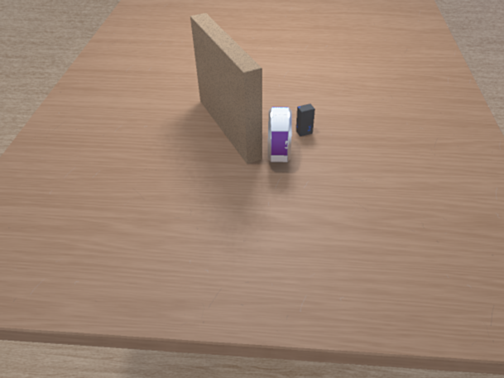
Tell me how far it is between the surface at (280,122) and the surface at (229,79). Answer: 9.8 centimeters
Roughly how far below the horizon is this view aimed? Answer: 44 degrees
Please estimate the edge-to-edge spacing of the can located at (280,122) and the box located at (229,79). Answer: 0.9 centimeters
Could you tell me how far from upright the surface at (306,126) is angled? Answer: 0 degrees
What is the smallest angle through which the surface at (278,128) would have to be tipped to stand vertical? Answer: 49 degrees
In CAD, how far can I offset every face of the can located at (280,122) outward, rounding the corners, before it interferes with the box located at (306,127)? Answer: 2.2 centimeters
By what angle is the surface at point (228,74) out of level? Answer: 90 degrees
